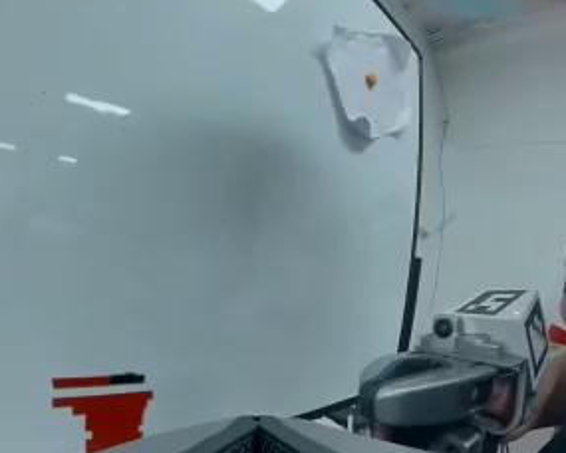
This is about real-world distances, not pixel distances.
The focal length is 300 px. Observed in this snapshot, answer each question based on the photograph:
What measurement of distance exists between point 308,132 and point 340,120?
0.084m

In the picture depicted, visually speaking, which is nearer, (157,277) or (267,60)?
(157,277)

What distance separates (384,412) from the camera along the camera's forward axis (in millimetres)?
159

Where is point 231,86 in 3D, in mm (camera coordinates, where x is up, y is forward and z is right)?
(171, 348, -59)

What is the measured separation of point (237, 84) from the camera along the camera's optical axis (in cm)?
35.4

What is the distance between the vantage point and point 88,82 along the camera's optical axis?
240 mm

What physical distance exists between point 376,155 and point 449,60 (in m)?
2.086

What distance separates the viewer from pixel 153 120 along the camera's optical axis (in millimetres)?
285

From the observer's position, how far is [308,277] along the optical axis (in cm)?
42.9

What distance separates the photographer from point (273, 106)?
1.281ft

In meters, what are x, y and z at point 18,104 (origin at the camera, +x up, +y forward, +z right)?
(0.115, 0.197, -0.222)

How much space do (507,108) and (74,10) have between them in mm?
2242

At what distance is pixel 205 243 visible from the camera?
0.320m

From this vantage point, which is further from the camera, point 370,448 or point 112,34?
point 112,34

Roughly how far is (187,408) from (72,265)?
205mm

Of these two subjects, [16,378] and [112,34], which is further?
[112,34]

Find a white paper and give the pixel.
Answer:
(368, 86)

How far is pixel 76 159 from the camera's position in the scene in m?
0.233
